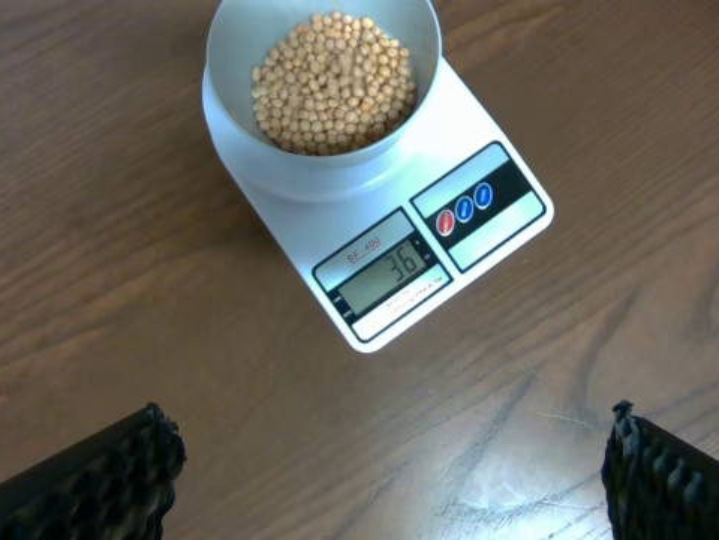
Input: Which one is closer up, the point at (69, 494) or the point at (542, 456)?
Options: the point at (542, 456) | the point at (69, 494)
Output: the point at (69, 494)
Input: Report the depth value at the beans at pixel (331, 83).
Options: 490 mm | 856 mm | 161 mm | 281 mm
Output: 281 mm
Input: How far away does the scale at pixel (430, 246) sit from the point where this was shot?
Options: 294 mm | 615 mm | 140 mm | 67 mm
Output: 294 mm
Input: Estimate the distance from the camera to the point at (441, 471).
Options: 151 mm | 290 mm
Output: 290 mm
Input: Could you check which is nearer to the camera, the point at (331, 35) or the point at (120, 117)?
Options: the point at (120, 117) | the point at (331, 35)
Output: the point at (331, 35)
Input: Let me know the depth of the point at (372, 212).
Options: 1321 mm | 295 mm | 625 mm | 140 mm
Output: 295 mm
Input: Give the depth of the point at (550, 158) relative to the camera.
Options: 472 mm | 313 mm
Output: 313 mm
